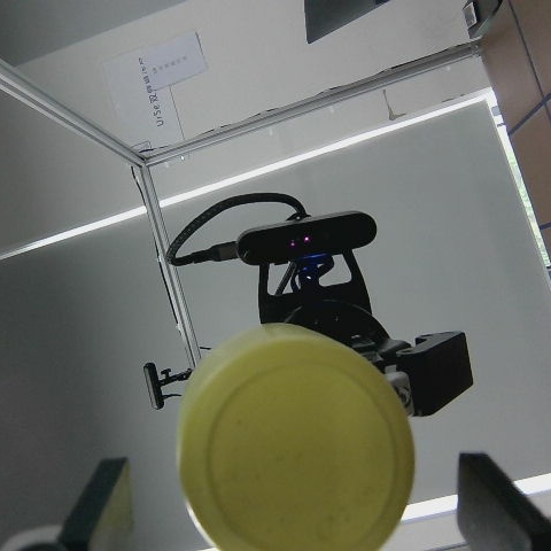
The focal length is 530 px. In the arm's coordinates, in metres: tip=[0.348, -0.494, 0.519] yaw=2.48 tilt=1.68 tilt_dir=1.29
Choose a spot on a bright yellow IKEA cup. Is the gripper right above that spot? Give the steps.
Bright yellow IKEA cup: at (296, 456)
Going straight down, the gripper lands: right of the picture
Error right in the picture ≈ -0.006 m
Error up in the picture ≈ 0.003 m
Picture right, in the arm's axes = (cos(yaw), sin(yaw)) = (cos(2.48), sin(2.48)) = (-0.789, 0.614)
Picture up, in the arm's axes = (-sin(yaw), cos(yaw)) = (-0.614, -0.789)
Move = error right × picture right + error up × picture up = -0.006 × (-0.789, 0.614) + 0.003 × (-0.614, -0.789) = (0.003, -0.006) m
New position = tip + move = (0.348, -0.494) + (0.003, -0.006) = (0.351, -0.500) m
Distance to move = √(0.003² + (-0.006)²) = 0.007 m
Lined up (within 0.02 m)? 0.007 < 0.02, so yes
